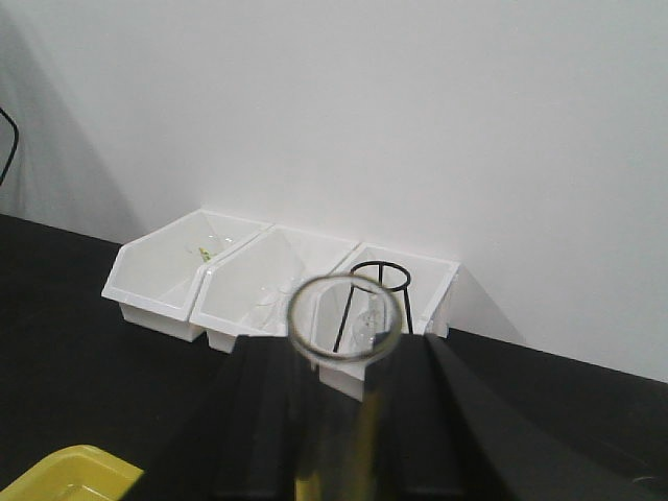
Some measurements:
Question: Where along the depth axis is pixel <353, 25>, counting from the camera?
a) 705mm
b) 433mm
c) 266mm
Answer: a)

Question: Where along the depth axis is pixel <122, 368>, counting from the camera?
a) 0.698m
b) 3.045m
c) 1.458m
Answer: a)

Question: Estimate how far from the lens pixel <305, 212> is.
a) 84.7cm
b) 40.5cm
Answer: a)

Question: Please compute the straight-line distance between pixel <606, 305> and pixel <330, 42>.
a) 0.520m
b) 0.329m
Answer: a)

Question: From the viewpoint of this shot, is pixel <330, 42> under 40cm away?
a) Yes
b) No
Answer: b)

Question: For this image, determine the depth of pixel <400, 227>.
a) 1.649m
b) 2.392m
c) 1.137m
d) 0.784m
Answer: d)

